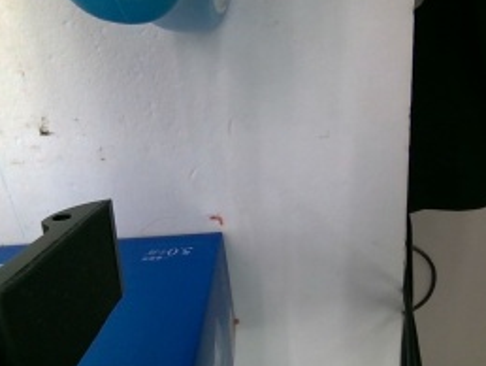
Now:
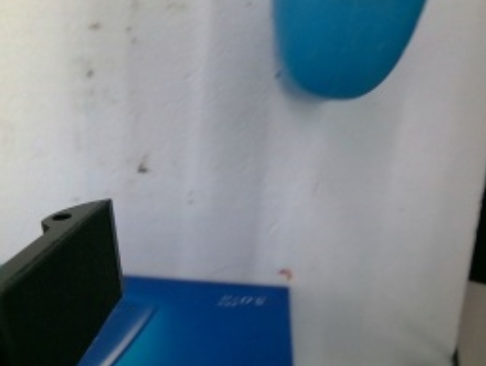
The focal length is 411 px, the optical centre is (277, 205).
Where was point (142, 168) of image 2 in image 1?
[43, 131]
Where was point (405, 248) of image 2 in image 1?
[336, 176]
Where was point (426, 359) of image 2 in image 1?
[377, 289]
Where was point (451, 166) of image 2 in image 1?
[371, 82]
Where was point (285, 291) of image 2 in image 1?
[219, 237]
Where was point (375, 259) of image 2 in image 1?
[306, 192]
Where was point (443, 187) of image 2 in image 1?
[366, 106]
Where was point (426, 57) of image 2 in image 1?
out of view
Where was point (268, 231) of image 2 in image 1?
[189, 178]
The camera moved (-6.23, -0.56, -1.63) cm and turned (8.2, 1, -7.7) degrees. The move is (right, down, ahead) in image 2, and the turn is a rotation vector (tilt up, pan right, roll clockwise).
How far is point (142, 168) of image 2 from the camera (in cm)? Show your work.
In image 1: (43, 131)
Lens distortion: small
With the camera's turn undone = (43, 131) rotated by (-8.2, -1, 7.7) degrees = (46, 159)
Parallax in x = 46 − 142 = -96 px
Pixels from centre = 46 − 277 = -231 px
Depth = (focal length × move right − pixels from centre × move ahead) ÷ parallax = (411 × (-6.23) − (-231) × (-1.63)) ÷ (-96) = (-2560.53 − 376.53) ÷ (-96) = -2937.06 ÷ (-96) = 30.6 cm
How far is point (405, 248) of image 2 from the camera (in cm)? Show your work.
In image 1: (336, 176)
Lens distortion: small
With the camera's turn undone = (336, 176) rotated by (-8.2, -1, 7.7) degrees = (328, 242)
Parallax in x = 328 − 405 = -77 px
Pixels from centre = 328 − 277 = 51 px
Depth = (focal length × move right − pixels from centre × move ahead) ÷ parallax = (411 × (-6.23) − 51 × (-1.63)) ÷ (-77) = (-2560.53 − (-83.13)) ÷ (-77) = -2477.4 ÷ (-77) = 32.2 cm
